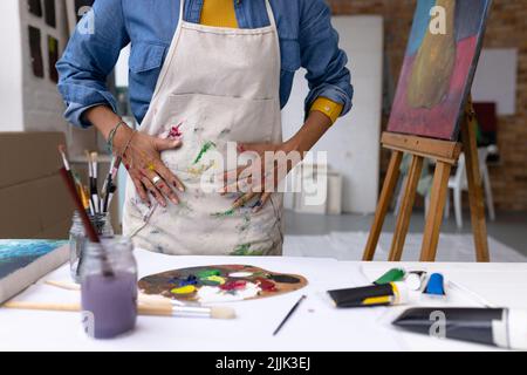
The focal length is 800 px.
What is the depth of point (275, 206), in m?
1.752
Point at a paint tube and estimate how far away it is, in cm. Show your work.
Position in the image: (371, 295)
Edges: (332, 298), (408, 293)
Span in pixels = √((408 − 332)² + (298 − 293)²) = 76 px
Real span ≈ 12.2 cm
Depth = focal length × real span ÷ span in pixels = 800 × 12.2 ÷ 76 = 128.4 cm
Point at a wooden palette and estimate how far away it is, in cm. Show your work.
Position in the image: (220, 284)
Edges: (138, 285), (307, 283)
Span in pixels = √((307 − 138)² + (285 − 283)²) = 169 px
Real span ≈ 28.9 cm
Depth = focal length × real span ÷ span in pixels = 800 × 28.9 ÷ 169 = 136.8 cm
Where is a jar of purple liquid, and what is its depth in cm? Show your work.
Position in the image: (109, 288)
Edges: (107, 338), (110, 238)
Span in pixels = √((110 − 107)² + (338 − 238)²) = 100 px
Real span ≈ 14.3 cm
Depth = focal length × real span ÷ span in pixels = 800 × 14.3 ÷ 100 = 114.4 cm
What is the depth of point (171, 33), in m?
1.638
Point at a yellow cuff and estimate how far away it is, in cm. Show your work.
Position in the image: (328, 108)
Edges: (314, 102), (341, 113)
Span in pixels = √((341 − 314)² + (113 − 102)²) = 29 px
Real span ≈ 6.4 cm
Depth = focal length × real span ÷ span in pixels = 800 × 6.4 ÷ 29 = 176.6 cm
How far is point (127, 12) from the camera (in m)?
1.641
